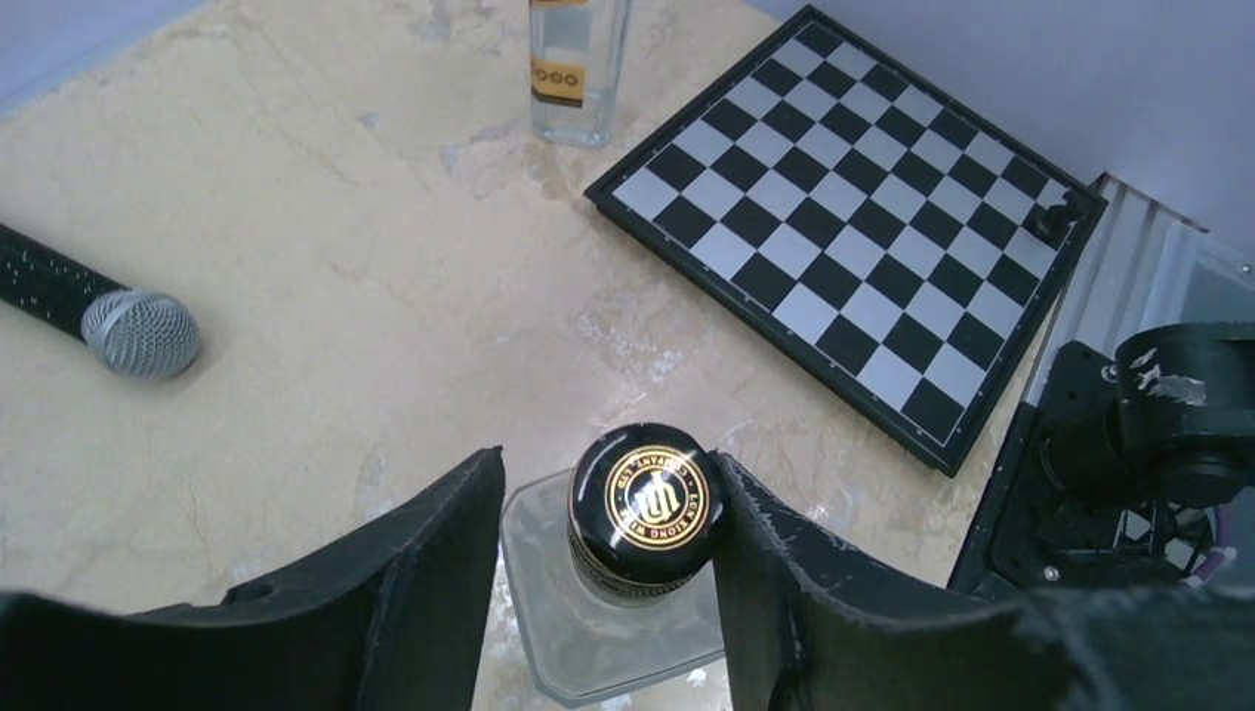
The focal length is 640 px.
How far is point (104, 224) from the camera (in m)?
0.41
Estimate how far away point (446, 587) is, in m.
0.10
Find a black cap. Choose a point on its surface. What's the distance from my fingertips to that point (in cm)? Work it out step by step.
Where the fingertips would meet: pixel (602, 465), depth: about 14.8 cm
Black cap: pixel (647, 488), depth: about 13.3 cm
Forward = object depth - fingertip depth = 13.3 - 14.8 = -1.5 cm
Right of the fingertips: about 1.0 cm
Down from the fingertips: about 0.2 cm
Straight-line distance = sqrt(forward^2 + right^2 + down^2) = sqrt((-1.5)^2 + 1.0^2 + 0.2^2) = 1.8 cm
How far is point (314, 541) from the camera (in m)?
0.35
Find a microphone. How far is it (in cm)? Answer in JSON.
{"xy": [132, 325], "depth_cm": 34.3}
